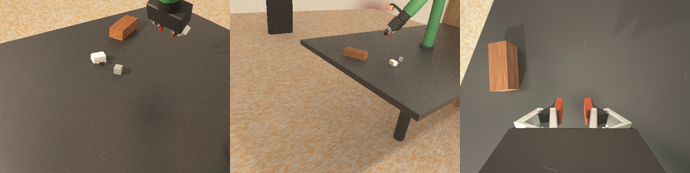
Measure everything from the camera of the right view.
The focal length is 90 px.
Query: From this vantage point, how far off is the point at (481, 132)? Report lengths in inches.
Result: About 10.0 in
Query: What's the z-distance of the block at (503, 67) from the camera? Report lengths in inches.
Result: About 8.6 in
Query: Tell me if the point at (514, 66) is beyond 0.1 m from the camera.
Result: Yes
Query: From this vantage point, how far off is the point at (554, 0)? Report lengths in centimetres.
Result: About 24.6 cm
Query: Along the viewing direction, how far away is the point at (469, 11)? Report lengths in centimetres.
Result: About 127.1 cm
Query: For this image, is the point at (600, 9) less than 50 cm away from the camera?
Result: Yes
